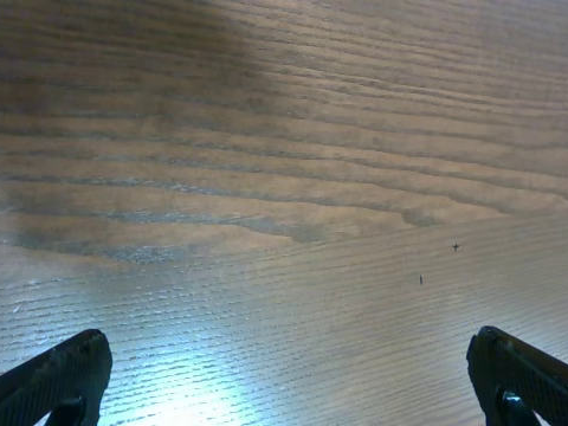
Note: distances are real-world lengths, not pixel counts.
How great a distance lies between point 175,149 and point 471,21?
232mm

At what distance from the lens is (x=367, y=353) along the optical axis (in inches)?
9.64

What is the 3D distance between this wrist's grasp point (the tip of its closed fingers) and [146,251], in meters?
0.117

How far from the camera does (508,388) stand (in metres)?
0.078

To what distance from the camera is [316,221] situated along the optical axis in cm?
22.7

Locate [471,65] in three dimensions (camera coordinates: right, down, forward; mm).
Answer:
(136, -107, 274)

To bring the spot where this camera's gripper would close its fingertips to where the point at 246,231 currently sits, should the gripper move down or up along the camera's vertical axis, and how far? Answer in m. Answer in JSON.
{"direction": "up", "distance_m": 0.024}

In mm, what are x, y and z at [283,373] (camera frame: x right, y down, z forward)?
(0, 92, 221)

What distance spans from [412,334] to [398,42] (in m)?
0.194

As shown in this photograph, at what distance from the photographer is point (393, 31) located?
0.245 m

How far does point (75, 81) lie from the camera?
0.570 feet

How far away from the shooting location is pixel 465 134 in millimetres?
274

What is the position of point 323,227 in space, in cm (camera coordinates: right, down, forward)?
(2.4, 0.9, 22.9)

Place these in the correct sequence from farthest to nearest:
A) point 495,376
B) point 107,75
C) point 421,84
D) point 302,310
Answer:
1. point 421,84
2. point 302,310
3. point 107,75
4. point 495,376

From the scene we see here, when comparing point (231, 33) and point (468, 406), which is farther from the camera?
point (468, 406)

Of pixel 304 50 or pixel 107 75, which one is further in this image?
pixel 304 50

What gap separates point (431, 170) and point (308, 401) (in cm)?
16.9

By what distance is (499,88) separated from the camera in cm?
28.7

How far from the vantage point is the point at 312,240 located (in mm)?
226

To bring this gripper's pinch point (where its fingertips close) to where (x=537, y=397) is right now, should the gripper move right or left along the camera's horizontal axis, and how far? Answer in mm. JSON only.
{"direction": "right", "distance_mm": 46}

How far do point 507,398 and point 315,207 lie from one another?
15.5cm

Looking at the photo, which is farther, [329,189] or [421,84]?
[421,84]

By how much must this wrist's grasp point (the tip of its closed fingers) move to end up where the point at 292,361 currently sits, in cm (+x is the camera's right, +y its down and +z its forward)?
(0.4, 5.3, 12.8)

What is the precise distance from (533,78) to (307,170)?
220 mm

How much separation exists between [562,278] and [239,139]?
1.013 feet

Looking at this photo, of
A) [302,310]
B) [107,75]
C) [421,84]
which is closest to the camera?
[107,75]

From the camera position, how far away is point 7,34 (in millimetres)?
163
